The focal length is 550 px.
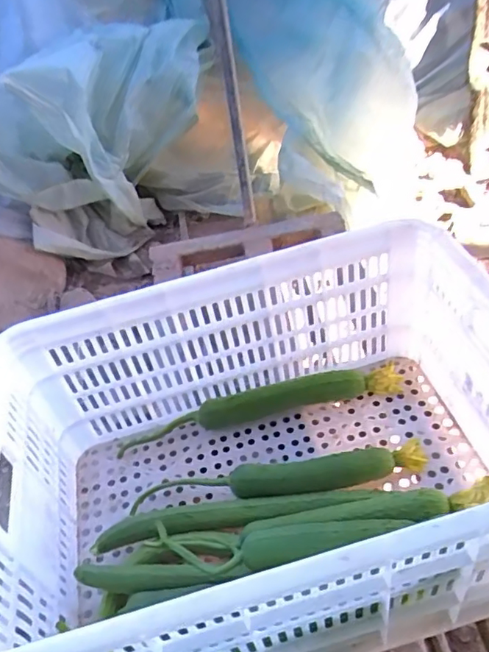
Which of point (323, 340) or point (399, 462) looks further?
point (323, 340)

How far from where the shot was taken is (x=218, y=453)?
839mm

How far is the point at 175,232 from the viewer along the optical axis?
1.703 meters

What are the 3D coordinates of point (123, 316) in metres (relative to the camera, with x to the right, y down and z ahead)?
(-0.161, -0.013, 0.731)

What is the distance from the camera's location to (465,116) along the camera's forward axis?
1778mm

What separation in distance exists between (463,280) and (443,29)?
1.575 metres

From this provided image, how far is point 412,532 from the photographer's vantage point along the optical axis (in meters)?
0.449

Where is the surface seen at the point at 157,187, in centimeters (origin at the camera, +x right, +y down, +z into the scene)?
(-27.4, -43.8, 174.8)

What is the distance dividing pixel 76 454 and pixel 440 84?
167.7cm

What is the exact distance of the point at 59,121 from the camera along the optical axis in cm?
135.6

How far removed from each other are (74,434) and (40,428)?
3.53 inches

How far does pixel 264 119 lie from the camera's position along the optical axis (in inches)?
72.39

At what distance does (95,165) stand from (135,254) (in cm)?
26.0

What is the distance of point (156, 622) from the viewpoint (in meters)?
0.439

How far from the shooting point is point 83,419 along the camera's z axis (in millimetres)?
837

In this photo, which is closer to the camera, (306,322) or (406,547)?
(406,547)

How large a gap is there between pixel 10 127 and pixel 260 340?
105.2 cm

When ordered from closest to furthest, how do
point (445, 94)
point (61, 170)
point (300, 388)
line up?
point (300, 388)
point (61, 170)
point (445, 94)

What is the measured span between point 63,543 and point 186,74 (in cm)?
146.2

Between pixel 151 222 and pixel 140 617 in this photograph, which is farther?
pixel 151 222

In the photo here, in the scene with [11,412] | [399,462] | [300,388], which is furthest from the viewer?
[300,388]

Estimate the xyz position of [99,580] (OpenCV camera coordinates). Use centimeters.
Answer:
(-17.7, 31.1, 67.1)

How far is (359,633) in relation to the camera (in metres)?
0.578
